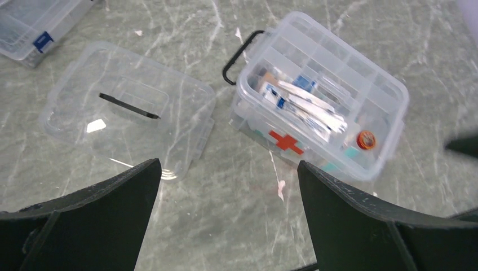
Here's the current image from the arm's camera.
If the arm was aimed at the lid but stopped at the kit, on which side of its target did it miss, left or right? right
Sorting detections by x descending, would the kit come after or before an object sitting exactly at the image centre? before
